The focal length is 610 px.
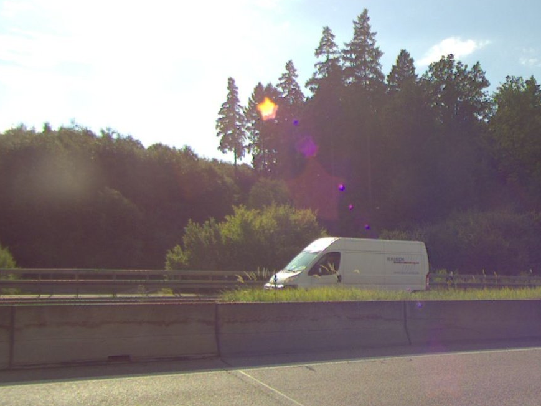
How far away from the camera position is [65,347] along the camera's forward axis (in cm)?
921

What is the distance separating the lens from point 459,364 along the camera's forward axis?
868cm

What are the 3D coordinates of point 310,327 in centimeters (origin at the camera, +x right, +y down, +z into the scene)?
(69, 204, 1049)

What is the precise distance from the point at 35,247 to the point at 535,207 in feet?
208

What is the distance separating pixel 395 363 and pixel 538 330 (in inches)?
194

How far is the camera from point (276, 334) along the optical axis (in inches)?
403

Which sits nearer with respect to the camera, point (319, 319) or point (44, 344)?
point (44, 344)

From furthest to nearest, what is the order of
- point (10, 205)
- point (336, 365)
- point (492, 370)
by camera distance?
point (10, 205), point (336, 365), point (492, 370)

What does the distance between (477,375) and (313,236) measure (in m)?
28.4

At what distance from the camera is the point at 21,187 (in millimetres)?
88351

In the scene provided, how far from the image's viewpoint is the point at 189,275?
31915 millimetres

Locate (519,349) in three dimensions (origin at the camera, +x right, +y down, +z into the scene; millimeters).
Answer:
(4442, 2503, 10281)

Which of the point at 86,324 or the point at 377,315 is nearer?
the point at 86,324

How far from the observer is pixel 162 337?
9709 mm

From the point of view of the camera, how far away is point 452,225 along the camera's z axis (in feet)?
203

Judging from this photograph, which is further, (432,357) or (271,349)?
(271,349)

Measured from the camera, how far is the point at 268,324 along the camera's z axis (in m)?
10.2

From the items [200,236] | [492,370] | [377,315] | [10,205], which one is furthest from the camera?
[10,205]

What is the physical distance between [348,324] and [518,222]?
52.2m

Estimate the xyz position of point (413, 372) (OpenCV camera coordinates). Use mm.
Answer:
(1970, 2269, 8254)

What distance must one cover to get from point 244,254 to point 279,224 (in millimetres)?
4304

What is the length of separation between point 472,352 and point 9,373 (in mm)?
6865

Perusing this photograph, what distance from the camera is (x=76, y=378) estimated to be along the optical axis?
813 centimetres
